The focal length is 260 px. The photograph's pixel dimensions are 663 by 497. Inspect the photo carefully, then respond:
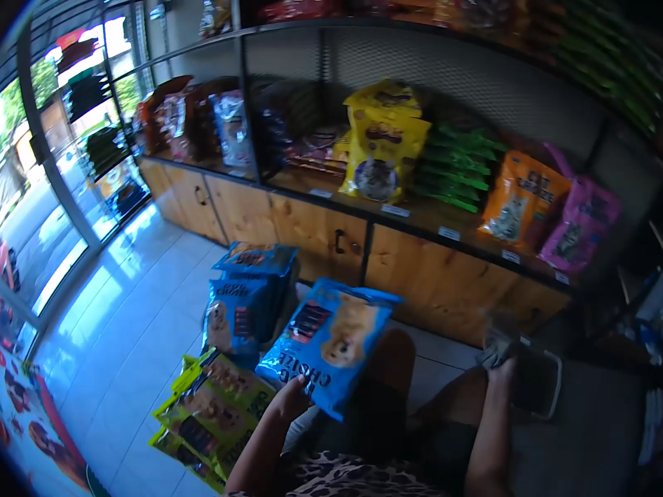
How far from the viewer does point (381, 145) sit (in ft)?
2.042

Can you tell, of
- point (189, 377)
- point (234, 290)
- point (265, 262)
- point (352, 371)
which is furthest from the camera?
point (265, 262)

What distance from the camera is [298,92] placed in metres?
0.793

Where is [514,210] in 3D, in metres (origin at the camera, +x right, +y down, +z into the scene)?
(0.473, -0.100, 0.527)

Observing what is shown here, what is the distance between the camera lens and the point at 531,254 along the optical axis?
0.590 metres

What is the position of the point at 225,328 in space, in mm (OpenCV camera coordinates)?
(-341, 255, 734)

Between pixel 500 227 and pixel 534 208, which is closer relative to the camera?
pixel 534 208

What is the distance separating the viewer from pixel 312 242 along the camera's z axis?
96.9 centimetres

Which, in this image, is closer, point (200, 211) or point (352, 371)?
point (352, 371)

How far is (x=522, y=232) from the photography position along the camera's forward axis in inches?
21.58

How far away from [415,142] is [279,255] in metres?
0.609

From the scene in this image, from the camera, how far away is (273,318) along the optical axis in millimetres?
839

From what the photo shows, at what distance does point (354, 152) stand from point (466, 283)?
52.4cm

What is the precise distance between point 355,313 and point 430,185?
45.4cm

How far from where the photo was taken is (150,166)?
118.3 centimetres

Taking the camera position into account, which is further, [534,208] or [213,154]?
[213,154]

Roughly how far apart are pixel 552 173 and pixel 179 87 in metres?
1.643

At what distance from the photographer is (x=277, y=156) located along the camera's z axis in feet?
2.850

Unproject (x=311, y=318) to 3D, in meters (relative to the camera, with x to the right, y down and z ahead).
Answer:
(-0.041, 0.147, 0.516)

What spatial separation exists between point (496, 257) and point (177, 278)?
1465 mm

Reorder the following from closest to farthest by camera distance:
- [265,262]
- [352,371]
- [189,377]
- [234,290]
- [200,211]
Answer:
[352,371] → [189,377] → [234,290] → [265,262] → [200,211]

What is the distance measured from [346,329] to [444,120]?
0.597 meters

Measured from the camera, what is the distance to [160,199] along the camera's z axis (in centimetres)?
148.0
